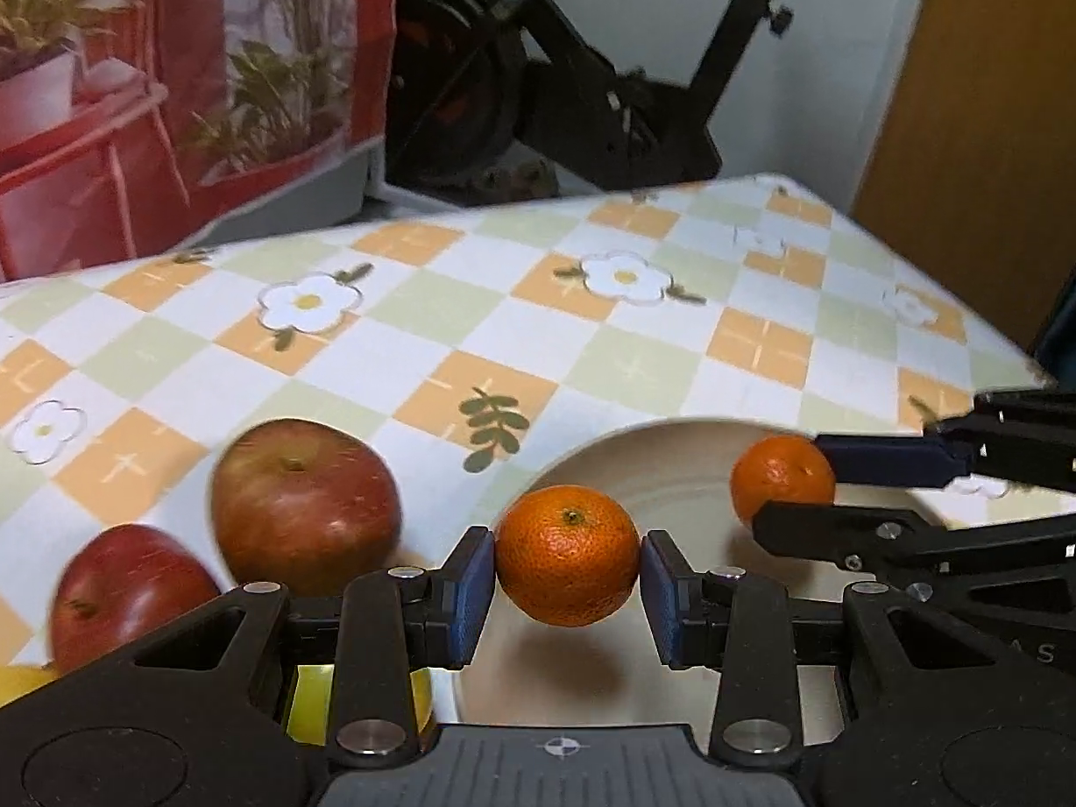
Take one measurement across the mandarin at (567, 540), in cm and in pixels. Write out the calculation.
True span ≈ 3.5 cm
Opposite edges: (567, 485), (567, 626)
Span in pixels = 626 - 485 = 141 px
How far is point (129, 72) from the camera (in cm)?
64.2
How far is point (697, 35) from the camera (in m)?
1.20
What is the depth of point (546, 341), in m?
0.33
